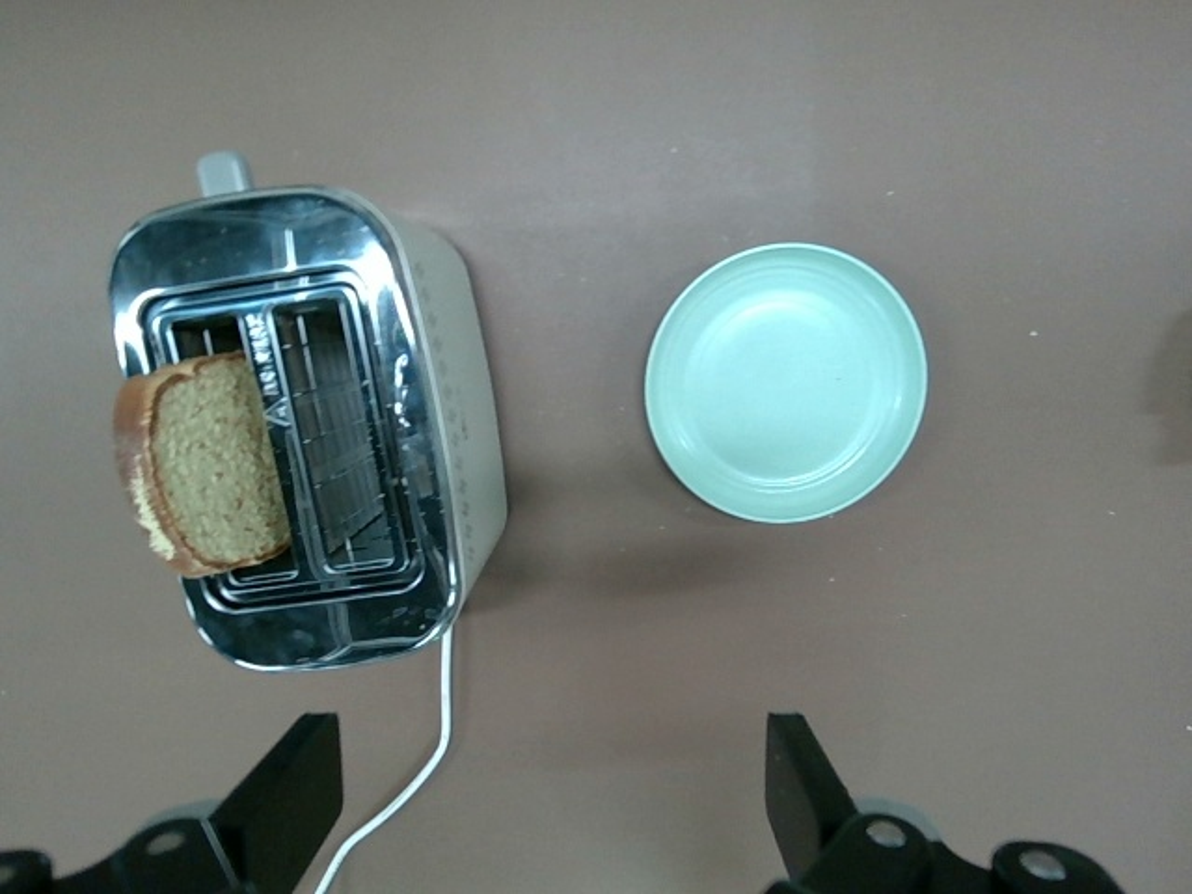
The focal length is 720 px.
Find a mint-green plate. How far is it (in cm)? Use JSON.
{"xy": [788, 358], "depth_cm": 52.7}
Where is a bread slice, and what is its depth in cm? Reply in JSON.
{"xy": [196, 464], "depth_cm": 34.0}
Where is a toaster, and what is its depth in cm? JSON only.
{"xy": [345, 302], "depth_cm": 35.0}
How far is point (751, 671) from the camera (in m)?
0.580
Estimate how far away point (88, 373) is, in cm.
54.7
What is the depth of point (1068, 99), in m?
0.495
